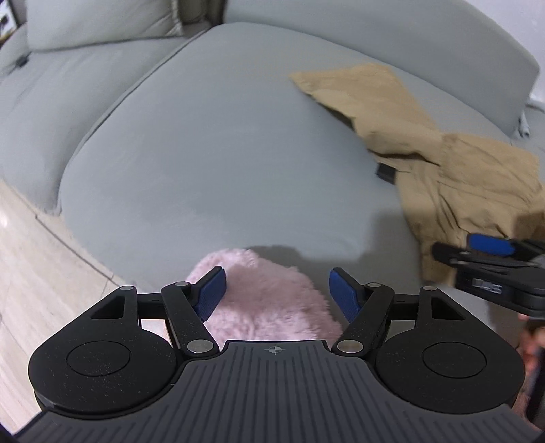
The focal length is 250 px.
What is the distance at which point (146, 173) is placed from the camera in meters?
0.275

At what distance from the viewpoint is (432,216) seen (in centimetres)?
26.8

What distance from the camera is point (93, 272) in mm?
573

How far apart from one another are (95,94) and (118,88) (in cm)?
5.6

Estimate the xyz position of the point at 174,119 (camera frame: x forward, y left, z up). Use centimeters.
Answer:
(31.8, 14.6, 14.6)

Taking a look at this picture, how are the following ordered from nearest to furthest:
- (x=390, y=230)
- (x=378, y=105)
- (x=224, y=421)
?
(x=224, y=421) → (x=390, y=230) → (x=378, y=105)

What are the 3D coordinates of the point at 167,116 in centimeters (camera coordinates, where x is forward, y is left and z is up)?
(32.0, 16.0, 15.5)

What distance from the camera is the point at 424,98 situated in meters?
0.420

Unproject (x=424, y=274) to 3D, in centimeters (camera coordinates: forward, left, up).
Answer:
(24.6, -16.3, -5.7)

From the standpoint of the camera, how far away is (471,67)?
0.414 meters

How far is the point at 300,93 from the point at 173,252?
297 mm

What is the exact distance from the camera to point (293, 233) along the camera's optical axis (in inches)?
10.15

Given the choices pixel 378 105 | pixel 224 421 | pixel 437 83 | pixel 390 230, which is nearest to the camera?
pixel 224 421

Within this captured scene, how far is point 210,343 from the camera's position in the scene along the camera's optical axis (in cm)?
6.3

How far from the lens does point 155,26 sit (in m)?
0.448

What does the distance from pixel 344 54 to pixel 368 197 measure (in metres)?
0.388

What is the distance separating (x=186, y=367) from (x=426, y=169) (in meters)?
0.351

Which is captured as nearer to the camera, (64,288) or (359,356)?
(359,356)

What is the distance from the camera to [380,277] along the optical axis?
0.246 meters

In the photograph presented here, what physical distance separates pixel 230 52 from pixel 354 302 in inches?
20.16

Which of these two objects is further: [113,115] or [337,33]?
[337,33]

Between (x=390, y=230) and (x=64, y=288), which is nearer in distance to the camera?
(x=390, y=230)

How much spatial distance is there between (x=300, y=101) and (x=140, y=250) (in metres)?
0.300
